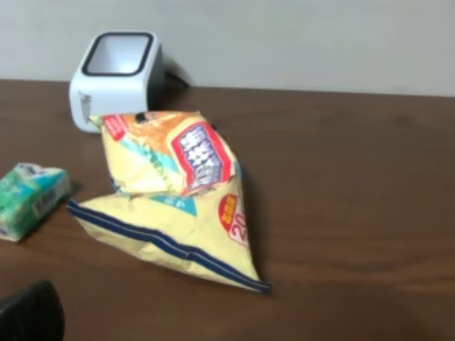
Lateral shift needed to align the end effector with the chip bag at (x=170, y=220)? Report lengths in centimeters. 6.8 centimeters to the left
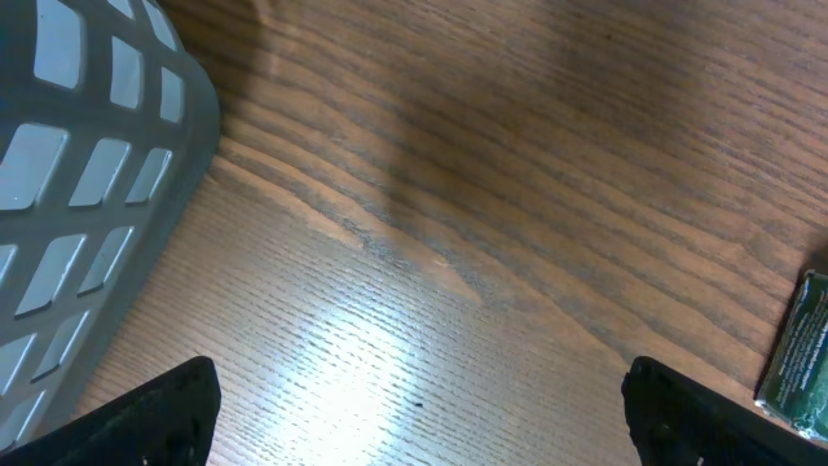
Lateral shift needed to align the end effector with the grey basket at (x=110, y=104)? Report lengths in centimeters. 8.7 centimeters to the left
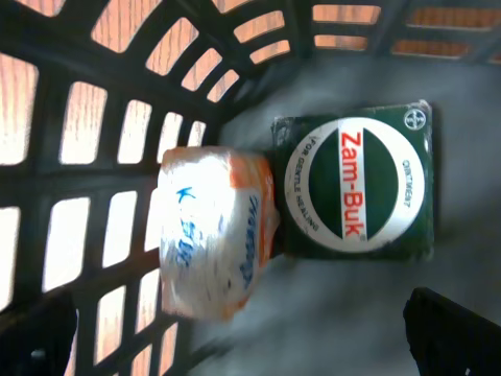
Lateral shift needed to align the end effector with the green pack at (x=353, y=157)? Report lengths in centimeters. 5.3 centimeters to the right
